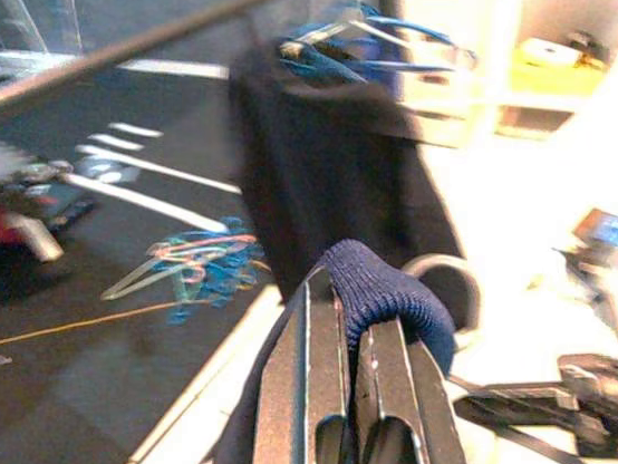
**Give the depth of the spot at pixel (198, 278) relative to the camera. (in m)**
1.380

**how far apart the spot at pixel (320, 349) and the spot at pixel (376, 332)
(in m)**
0.011

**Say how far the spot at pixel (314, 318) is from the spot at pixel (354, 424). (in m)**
0.019

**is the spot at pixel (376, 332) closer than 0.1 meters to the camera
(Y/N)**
Y

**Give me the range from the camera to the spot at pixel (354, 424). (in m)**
0.072

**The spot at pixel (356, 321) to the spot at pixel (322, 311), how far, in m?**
0.007

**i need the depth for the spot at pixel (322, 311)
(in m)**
0.084

